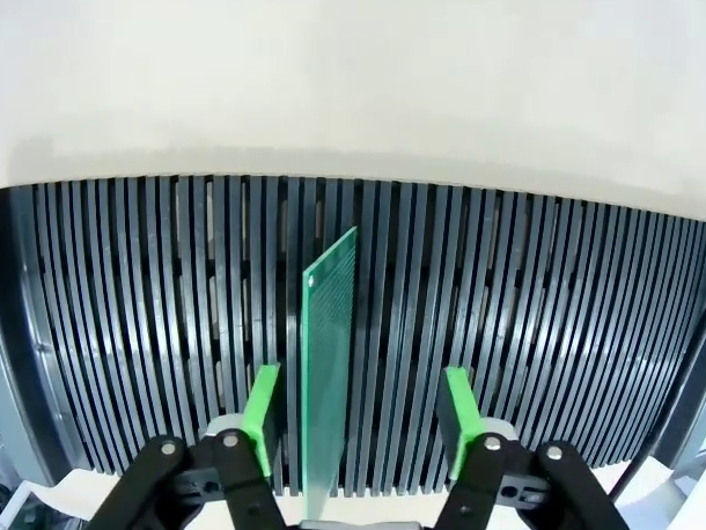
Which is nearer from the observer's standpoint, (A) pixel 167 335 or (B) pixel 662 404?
(A) pixel 167 335

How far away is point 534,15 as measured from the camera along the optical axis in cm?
17.3

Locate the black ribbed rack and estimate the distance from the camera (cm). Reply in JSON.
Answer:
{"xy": [539, 330], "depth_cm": 19.7}

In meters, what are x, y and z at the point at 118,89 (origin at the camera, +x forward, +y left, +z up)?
(0.170, 0.116, 0.087)

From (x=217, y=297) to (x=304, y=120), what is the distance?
91 millimetres

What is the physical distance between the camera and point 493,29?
0.175 meters

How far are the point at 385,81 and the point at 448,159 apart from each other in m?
0.048

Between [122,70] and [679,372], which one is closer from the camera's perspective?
[122,70]

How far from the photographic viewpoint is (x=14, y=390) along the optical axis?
0.535 ft

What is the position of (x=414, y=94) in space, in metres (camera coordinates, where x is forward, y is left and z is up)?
(0.183, -0.029, 0.080)

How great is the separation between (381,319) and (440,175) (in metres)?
0.075

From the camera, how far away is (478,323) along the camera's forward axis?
0.648ft

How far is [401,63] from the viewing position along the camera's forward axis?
0.584ft

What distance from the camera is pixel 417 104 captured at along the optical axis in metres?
0.184

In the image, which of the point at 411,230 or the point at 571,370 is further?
the point at 571,370

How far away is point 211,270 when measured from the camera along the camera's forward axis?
0.600ft

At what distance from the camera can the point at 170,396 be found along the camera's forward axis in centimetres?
19.3

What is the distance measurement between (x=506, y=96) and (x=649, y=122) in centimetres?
10.1
